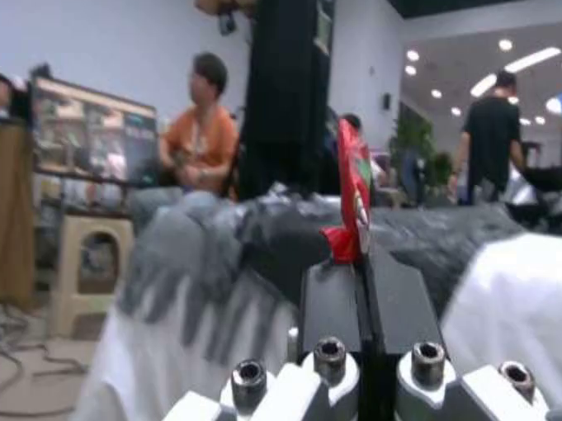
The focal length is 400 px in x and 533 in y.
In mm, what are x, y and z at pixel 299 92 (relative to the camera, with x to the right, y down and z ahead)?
(70, -304, 1415)

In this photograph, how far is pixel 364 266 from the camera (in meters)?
0.122

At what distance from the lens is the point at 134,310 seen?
684 millimetres

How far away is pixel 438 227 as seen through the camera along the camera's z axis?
1.409 feet

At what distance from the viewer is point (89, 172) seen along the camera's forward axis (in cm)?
194.0

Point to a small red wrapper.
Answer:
[351, 196]

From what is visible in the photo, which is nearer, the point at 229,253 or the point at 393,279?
the point at 393,279

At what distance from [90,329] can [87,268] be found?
0.215 meters

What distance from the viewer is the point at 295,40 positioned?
140.4cm

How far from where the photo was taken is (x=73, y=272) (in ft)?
6.171

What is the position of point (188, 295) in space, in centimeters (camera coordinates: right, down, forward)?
(-13.9, 9.7, 62.3)

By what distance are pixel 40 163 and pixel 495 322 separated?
74.91 inches

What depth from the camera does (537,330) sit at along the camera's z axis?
1.040 ft

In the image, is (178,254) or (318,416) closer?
(318,416)

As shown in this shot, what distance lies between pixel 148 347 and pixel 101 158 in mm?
1498

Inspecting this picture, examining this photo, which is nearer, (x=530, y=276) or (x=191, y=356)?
(x=530, y=276)

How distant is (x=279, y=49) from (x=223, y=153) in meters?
0.960

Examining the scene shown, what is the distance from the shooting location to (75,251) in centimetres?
188.0
